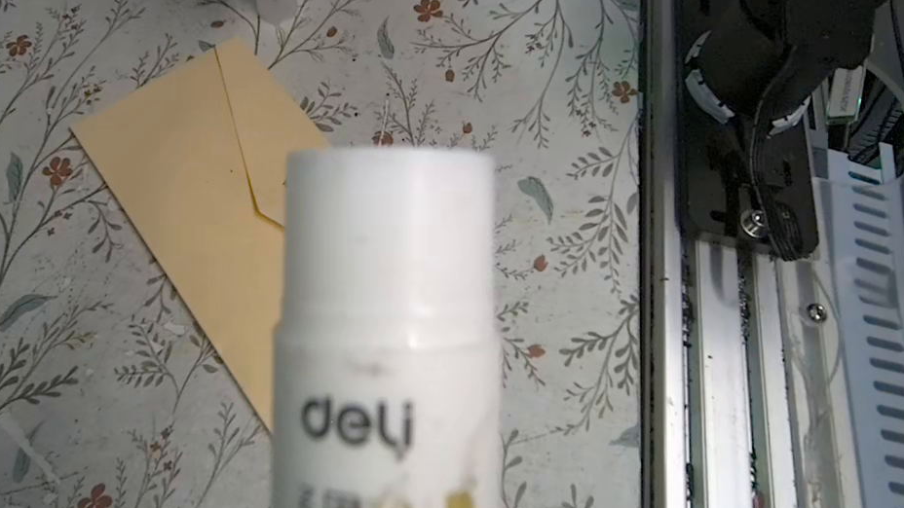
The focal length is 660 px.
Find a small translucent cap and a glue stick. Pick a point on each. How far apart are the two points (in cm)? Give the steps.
Small translucent cap: pixel (282, 7), depth ≈ 41.6 cm
Glue stick: pixel (384, 310), depth ≈ 6.1 cm
Difference across the image ≈ 13.2 cm
Depth difference = 41.6 - 6.1 = 35.5 cm
Straight-line distance = √(difference across the image² + depth difference²) = √(13.2² + 35.5²) = 37.9 cm
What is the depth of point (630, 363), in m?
0.320
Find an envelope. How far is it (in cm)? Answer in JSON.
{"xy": [191, 179], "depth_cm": 35.1}
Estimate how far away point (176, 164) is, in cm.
35.6
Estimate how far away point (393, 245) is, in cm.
6.2
